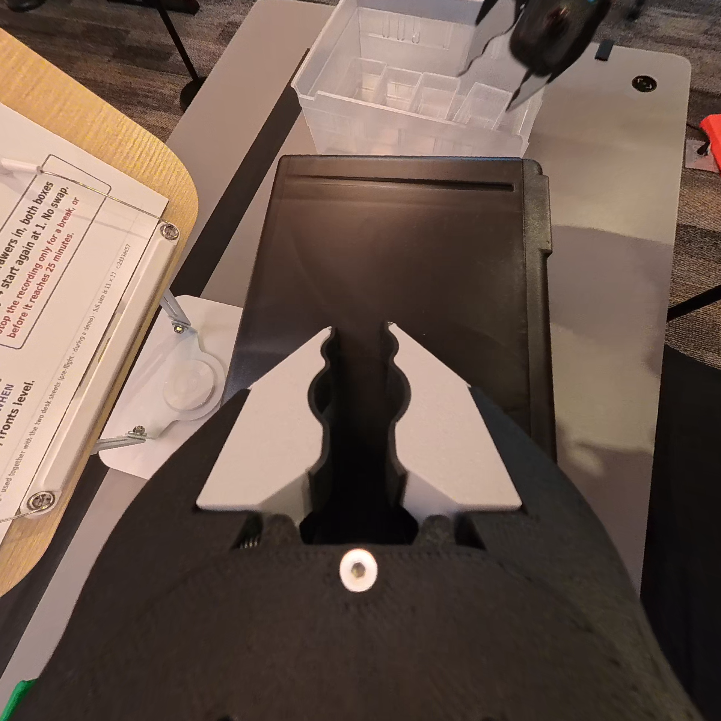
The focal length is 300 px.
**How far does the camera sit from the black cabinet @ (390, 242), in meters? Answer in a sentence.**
That's 0.167 metres.

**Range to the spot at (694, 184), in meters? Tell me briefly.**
Maybe 1.208 metres.

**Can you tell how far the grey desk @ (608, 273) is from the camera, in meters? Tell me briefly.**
About 0.386 metres from the camera.

